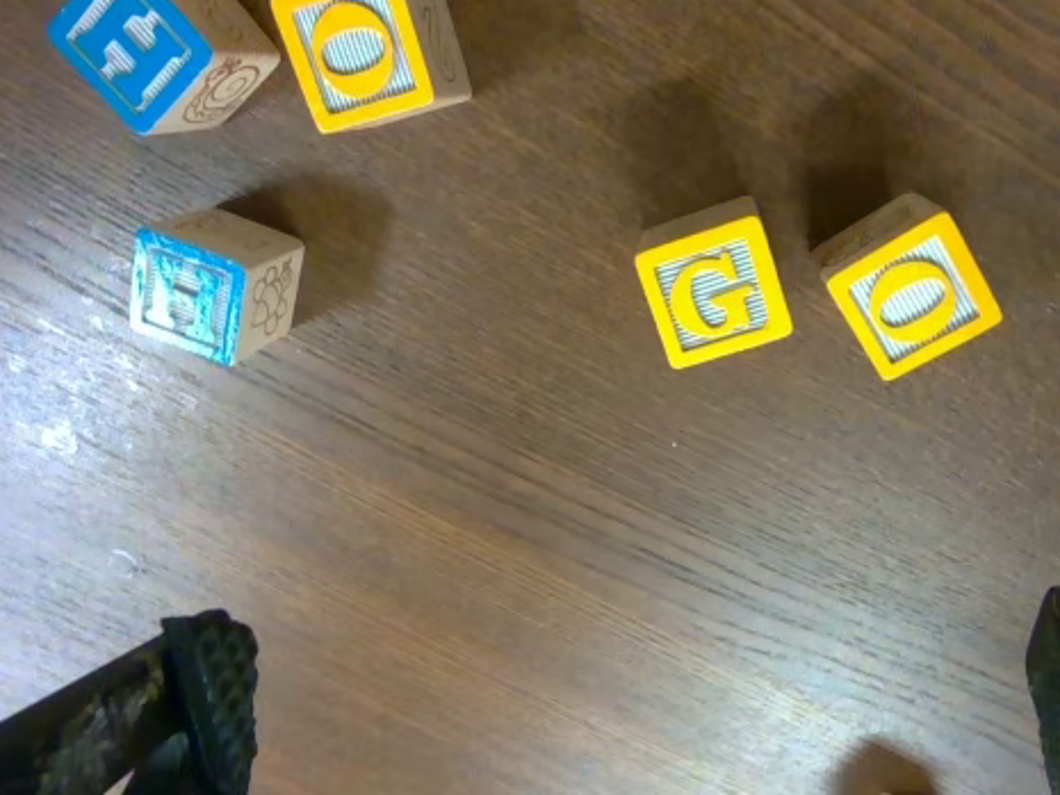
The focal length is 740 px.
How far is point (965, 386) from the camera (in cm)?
20.7
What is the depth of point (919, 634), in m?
0.241
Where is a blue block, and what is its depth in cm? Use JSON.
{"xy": [124, 35], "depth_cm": 16.6}
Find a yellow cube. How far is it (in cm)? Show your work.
Position in the image: (899, 267)
Edge pixels: (847, 317), (968, 249)
Span in pixels = sqrt((968 - 847)^2 + (317 - 249)^2) = 139 px
Real span: about 3.0 cm
Depth = focal length * real span / span in pixels = 740 * 3.0 / 139 = 16.0 cm
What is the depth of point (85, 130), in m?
0.208
